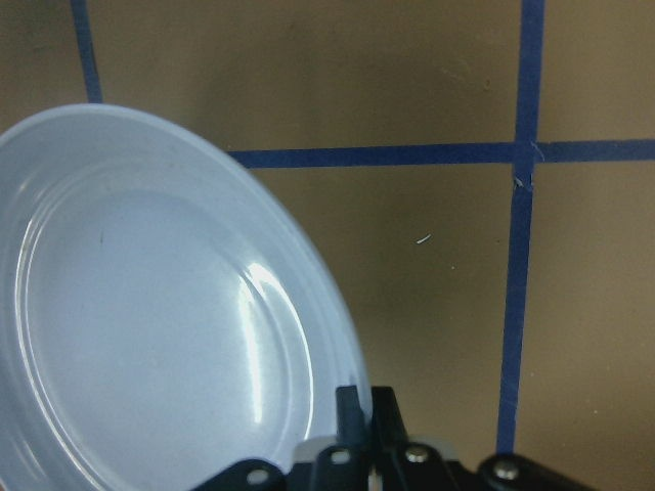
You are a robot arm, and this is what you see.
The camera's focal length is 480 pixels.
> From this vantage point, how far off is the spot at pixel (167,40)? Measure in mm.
259 millimeters
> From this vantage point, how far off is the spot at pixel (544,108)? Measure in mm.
225 millimeters
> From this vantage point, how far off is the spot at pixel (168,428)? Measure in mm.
210 millimeters
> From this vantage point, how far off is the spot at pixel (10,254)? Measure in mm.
206 millimeters
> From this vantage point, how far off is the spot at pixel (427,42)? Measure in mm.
229 millimeters
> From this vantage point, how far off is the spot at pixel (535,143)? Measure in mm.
230 millimeters
